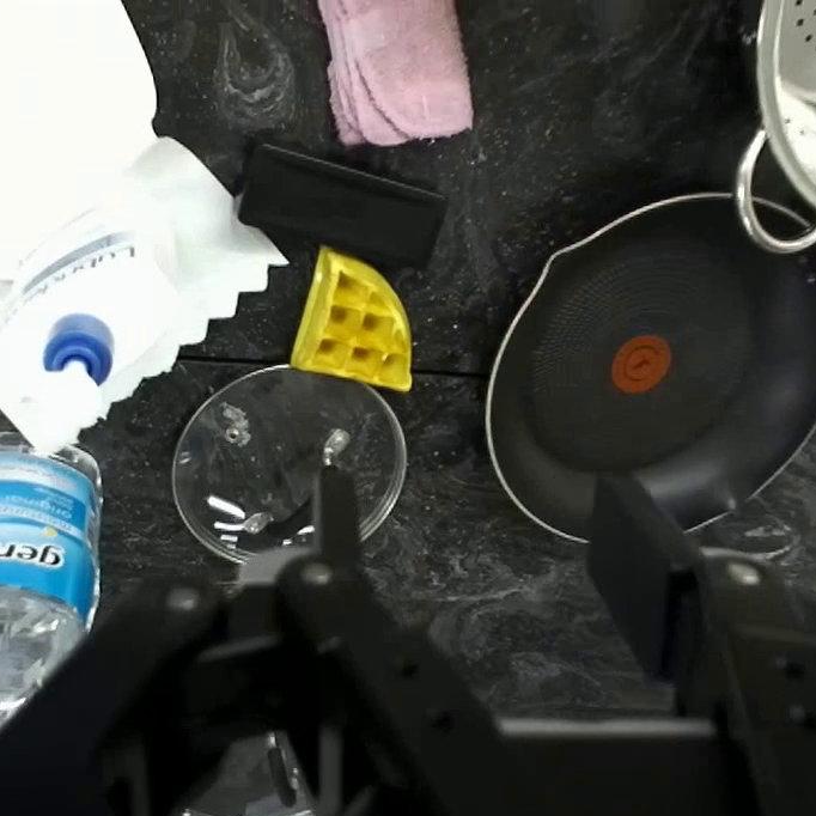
Prompt: So which is further, the pink cloth or the black pan? Answer in a sentence.
Response: Between the pink cloth and the black pan, the object deeper in the scene is the black pan.

Prompt: how wide would u say the yellow waffle is
Answer in a sentence.
Response: Side to side, the width of the yellow waffle is about 71 mm.

Prompt: What's the z-distance of the yellow waffle from the camera? Answer in a sentence.
Response: Looking through the camera, the yellow waffle is about 561 mm away.

